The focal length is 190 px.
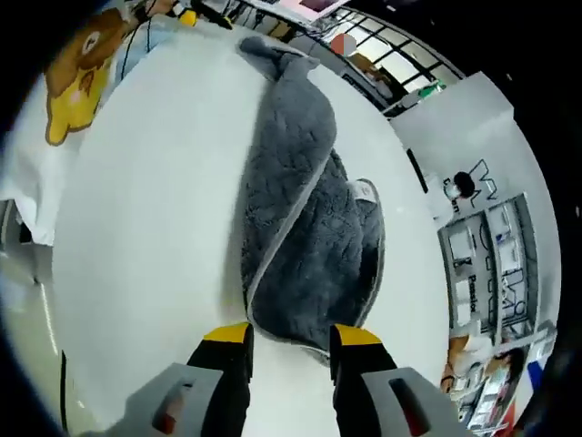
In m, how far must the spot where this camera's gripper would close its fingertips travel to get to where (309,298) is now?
0.046

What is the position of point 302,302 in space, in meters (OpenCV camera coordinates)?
(0.009, 0.063, 0.168)

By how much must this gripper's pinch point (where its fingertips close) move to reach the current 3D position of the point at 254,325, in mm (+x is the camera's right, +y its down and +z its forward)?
(-40, 14, 4)

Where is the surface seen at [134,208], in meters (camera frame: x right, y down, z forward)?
(-0.121, -0.019, 0.109)

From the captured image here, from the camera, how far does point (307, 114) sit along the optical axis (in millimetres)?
227

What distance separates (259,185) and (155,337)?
0.152 metres

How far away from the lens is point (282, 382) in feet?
0.451

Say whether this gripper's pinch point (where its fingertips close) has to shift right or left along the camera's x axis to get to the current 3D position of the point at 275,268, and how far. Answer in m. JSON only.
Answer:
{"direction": "left", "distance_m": 0.025}

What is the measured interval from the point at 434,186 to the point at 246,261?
1877 millimetres

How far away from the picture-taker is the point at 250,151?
19.8 cm

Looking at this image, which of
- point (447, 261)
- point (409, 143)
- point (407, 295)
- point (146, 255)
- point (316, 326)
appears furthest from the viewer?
point (409, 143)

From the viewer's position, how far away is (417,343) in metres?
0.345

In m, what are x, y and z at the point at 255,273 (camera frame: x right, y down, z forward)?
(-0.026, 0.028, 0.132)

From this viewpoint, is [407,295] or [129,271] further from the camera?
[407,295]

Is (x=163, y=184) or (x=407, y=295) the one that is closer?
(x=163, y=184)

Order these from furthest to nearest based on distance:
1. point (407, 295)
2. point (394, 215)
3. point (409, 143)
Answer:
point (409, 143), point (394, 215), point (407, 295)

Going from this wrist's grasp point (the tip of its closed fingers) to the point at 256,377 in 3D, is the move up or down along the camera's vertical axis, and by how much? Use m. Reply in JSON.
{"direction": "down", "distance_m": 0.066}

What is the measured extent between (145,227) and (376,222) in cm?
23.0

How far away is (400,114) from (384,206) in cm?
328.3

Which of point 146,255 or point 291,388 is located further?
point 291,388

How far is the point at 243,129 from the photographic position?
20.1 centimetres

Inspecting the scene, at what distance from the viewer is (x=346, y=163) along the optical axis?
329 mm

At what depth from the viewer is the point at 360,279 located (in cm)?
20.6

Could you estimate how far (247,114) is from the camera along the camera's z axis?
21.5 cm

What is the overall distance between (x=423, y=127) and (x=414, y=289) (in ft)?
10.657

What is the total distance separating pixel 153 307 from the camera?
100 mm

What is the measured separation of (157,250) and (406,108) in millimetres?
3586
